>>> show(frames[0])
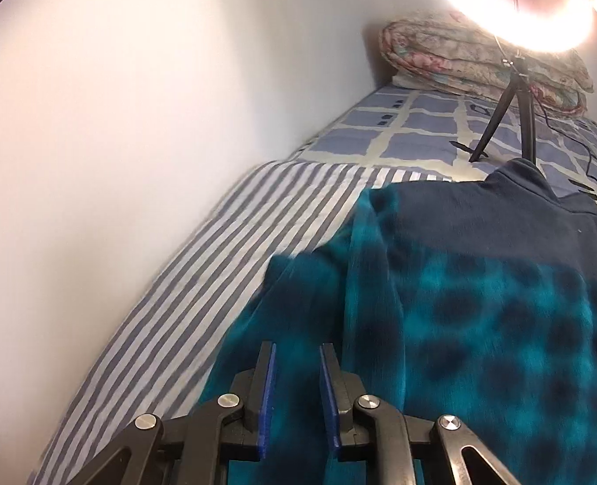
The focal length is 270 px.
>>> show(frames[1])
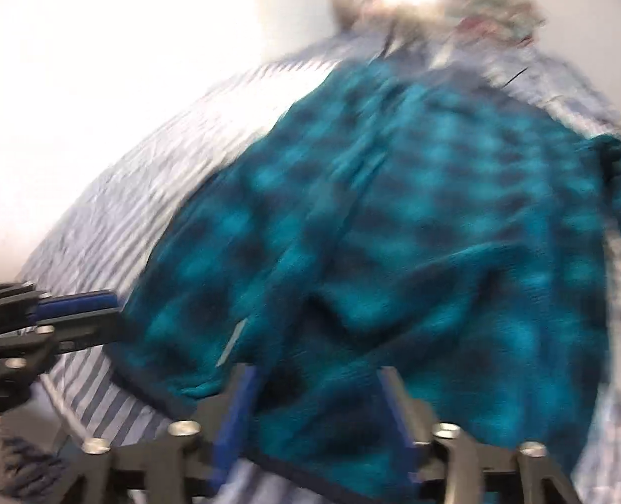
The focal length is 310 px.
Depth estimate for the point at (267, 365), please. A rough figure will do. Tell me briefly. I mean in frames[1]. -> Maybe 182 mm.
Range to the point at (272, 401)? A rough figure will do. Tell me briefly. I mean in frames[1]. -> Depth: 176 mm.
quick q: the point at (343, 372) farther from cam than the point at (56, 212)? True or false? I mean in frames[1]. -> False
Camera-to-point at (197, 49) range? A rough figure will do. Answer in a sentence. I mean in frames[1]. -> The point at (197, 49) sits about 554 mm away.
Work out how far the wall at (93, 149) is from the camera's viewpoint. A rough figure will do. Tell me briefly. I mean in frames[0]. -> Close to 223 mm.
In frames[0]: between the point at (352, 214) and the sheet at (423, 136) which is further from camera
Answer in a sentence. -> The sheet at (423, 136), it's more distant.
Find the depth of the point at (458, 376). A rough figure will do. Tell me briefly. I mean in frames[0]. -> Looks like 153 mm.
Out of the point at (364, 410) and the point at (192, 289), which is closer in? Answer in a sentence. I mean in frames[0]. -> That's the point at (364, 410).
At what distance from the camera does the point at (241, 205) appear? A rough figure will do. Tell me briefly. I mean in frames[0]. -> About 348 mm.
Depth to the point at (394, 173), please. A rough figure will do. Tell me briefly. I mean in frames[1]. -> 286 mm.
